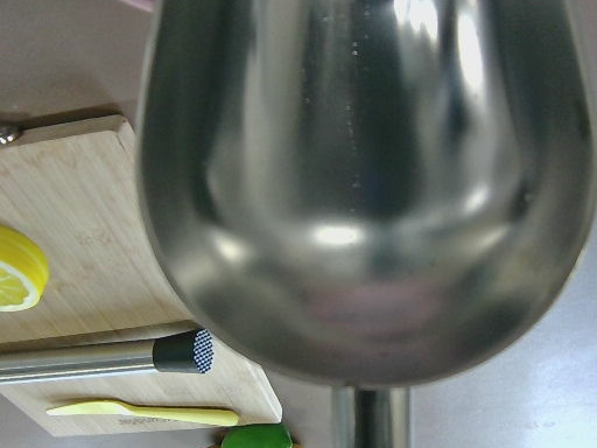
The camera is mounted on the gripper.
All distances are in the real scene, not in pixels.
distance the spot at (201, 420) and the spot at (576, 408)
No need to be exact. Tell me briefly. 34 centimeters
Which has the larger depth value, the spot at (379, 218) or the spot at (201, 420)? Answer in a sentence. The spot at (201, 420) sits farther back.
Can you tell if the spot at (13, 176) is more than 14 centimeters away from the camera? yes
